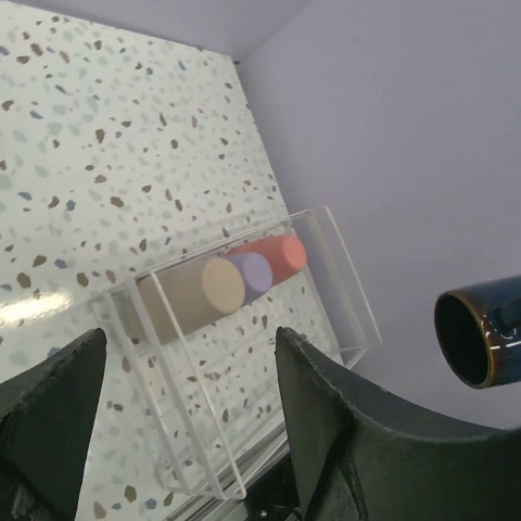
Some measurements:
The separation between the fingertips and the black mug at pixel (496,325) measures 19 cm.
